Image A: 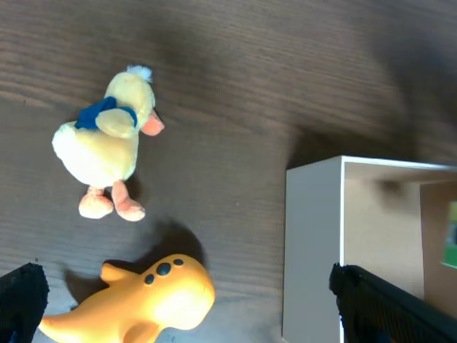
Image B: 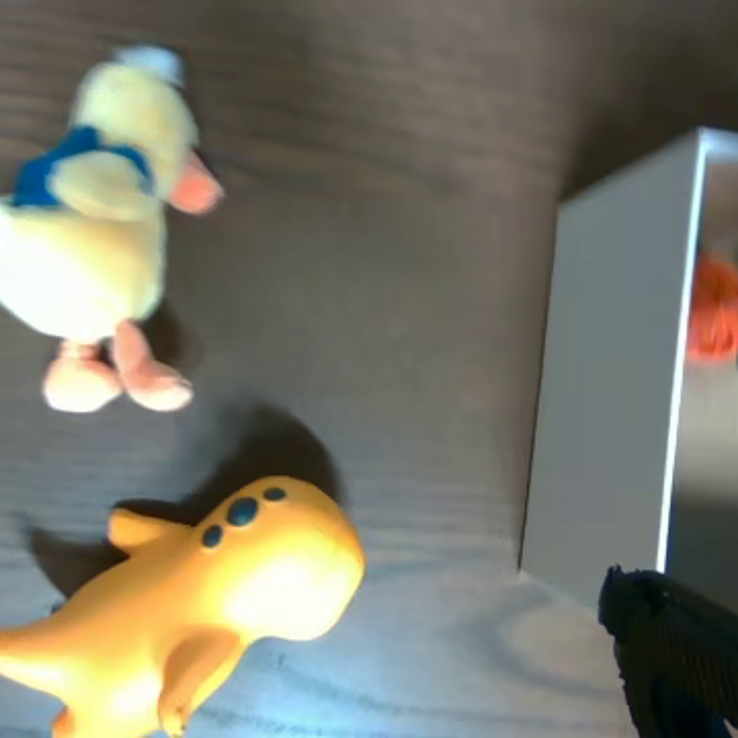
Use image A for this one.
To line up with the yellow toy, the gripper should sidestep left.
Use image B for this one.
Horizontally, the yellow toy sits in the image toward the left.
